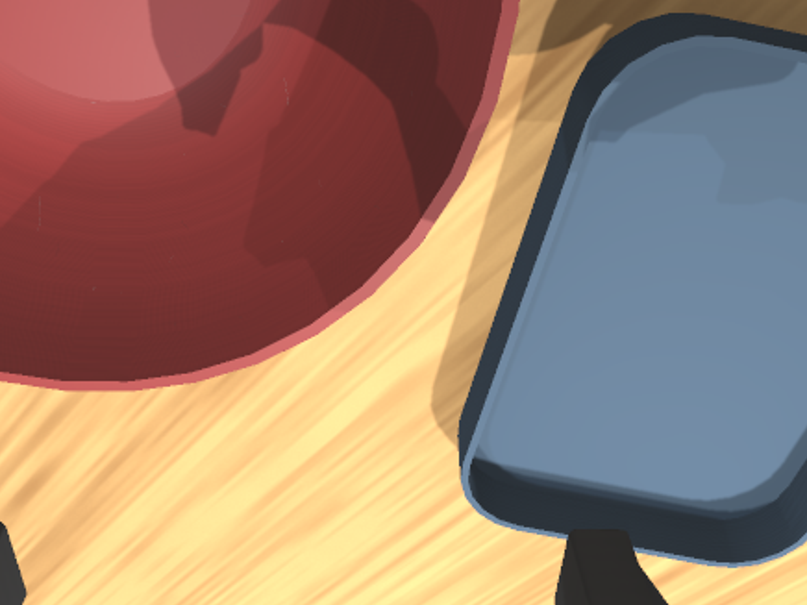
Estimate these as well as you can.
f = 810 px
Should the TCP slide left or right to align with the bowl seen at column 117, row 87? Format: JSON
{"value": "left"}
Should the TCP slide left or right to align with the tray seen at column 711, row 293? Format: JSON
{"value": "right"}
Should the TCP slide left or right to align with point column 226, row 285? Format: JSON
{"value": "left"}
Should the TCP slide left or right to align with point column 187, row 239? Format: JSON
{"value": "left"}
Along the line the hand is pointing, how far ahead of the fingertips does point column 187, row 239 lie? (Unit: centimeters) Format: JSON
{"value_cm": 9.4}
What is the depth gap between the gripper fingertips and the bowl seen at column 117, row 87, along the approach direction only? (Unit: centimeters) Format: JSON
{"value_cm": 11.5}
